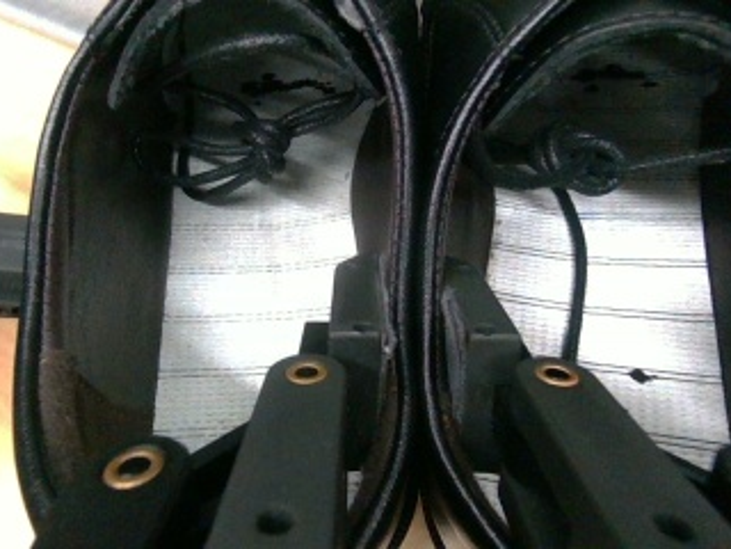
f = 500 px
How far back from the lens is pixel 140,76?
12.8 centimeters
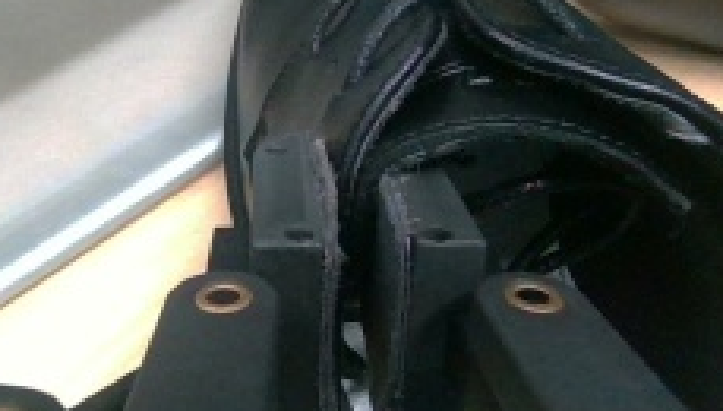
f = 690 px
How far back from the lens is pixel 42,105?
25.5 centimeters
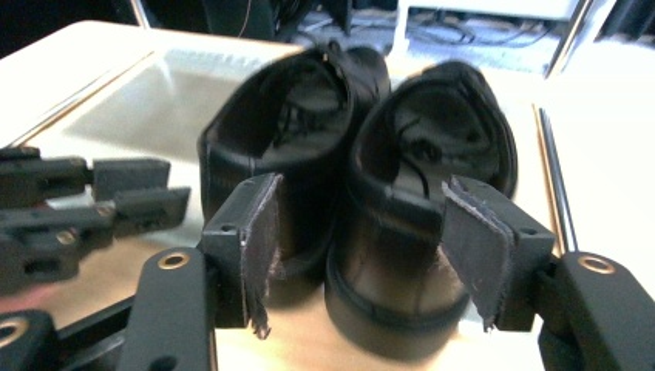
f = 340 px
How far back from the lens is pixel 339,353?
19.0 centimeters
